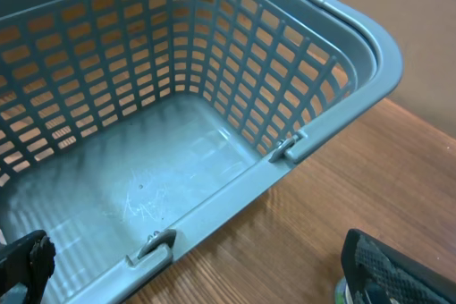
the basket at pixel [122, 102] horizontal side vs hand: Left.
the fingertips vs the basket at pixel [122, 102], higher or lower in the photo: Lower.
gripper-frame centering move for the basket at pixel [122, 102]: 119 mm to the left and 71 mm down.
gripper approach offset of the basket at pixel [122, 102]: 369 mm.
